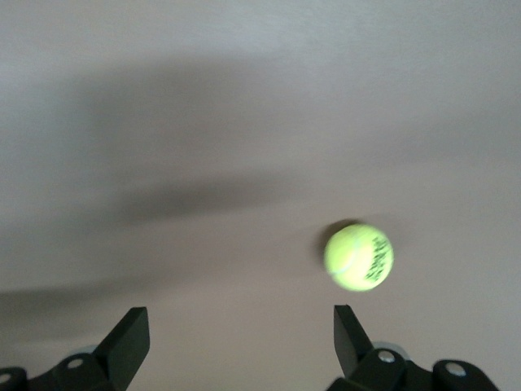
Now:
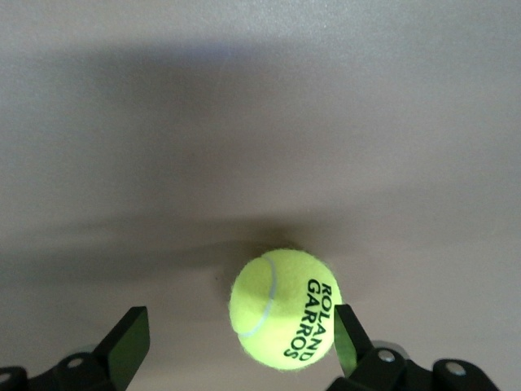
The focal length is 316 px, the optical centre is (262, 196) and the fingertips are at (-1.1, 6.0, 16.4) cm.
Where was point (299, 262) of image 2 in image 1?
[367, 230]
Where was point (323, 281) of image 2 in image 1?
[381, 238]
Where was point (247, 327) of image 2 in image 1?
[340, 267]
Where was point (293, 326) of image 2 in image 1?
[368, 262]
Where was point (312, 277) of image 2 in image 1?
[375, 237]
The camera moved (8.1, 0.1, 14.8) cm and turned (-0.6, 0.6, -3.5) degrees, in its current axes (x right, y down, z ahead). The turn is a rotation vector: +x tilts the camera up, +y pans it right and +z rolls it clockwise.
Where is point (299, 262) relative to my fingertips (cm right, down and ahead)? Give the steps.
In image 1: (367, 230)
Lens distortion: small
With the camera's turn undone = (367, 230) rotated by (0.6, -0.6, 3.5) degrees = (361, 233)
Parallax in x = 361 - 299 = 62 px
Pixels from centre = 361 - 262 = 99 px
Depth = (focal length * move right - pixels from centre * move ahead) / parallax = (316 * 8.1 - 99 * 14.8) / 62 = (2559.6 - 1465.2) / 62 = 1094.4 / 62 = 17.7 cm
Right of the camera = (x - centre x) * depth / focal length = (299 - 262) * 17.7 / 316 = 2.1 cm
Down from the camera = (y - centre y) * depth / focal length = (262 - 196) * 17.7 / 316 = 3.7 cm
Offset = (right, down, depth) - fingertips = (2.1, 3.7, 17.7) - (-1.1, 6.0, 16.4) = (3.2, -2.3, 1.3) cm
Between the fingers? no
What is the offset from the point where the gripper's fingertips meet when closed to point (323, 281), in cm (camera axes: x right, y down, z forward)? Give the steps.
In image 1: (381, 238)
Lens distortion: small
With the camera's turn undone = (381, 238) rotated by (0.6, -0.6, 3.5) degrees = (374, 242)
Parallax in x = 374 - 323 = 51 px
Pixels from centre = 374 - 262 = 112 px
Depth = (focal length * move right - pixels from centre * move ahead) / parallax = (316 * 8.1 - 112 * 14.8) / 51 = (2559.6 - 1657.6) / 51 = 902 / 51 = 17.7 cm
Right of the camera = (x - centre x) * depth / focal length = (323 - 262) * 17.7 / 316 = 3.4 cm
Down from the camera = (y - centre y) * depth / focal length = (281 - 196) * 17.7 / 316 = 4.8 cm
Offset = (right, down, depth) - fingertips = (3.4, 4.8, 17.7) - (-1.1, 6.0, 16.4) = (4.5, -1.2, 1.3) cm
Between the fingers? maybe
